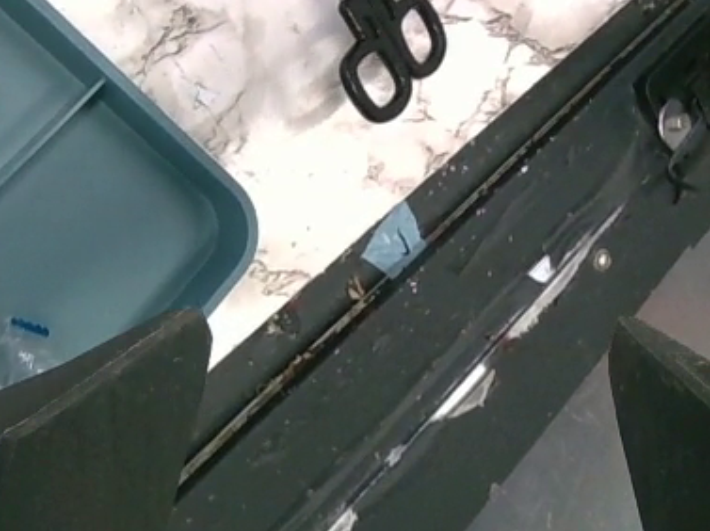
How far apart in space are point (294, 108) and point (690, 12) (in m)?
0.282

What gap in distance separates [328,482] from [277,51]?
0.613 ft

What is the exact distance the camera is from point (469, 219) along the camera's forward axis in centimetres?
36.1

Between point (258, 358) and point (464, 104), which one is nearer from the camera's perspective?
point (258, 358)

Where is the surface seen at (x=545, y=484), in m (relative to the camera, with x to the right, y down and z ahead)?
(0.104, 0.120, 0.399)

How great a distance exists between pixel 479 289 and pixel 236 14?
0.172m

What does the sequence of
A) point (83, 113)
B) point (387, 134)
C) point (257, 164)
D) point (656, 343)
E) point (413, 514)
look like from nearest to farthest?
point (656, 343)
point (83, 113)
point (257, 164)
point (387, 134)
point (413, 514)

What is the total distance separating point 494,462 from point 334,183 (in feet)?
0.555

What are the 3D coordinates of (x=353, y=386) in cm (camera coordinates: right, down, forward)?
(0.0, 5.4, 33.6)

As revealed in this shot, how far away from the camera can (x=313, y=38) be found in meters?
0.310

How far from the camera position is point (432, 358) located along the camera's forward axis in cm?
35.6

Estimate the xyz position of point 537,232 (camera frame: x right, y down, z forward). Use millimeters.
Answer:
(97, -17, 383)

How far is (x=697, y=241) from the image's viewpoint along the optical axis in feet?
1.481

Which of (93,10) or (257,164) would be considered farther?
(257,164)

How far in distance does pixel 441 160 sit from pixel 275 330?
4.39 inches

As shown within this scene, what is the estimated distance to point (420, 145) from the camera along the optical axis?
34.2 centimetres

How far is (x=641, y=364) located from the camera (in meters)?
0.121

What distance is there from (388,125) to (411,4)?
2.10 inches

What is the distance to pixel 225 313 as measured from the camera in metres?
0.302

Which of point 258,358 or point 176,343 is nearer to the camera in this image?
point 176,343

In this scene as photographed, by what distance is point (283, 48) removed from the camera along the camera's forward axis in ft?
0.996

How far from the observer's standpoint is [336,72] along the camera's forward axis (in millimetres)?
316

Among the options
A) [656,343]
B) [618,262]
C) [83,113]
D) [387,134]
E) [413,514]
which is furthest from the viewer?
[618,262]
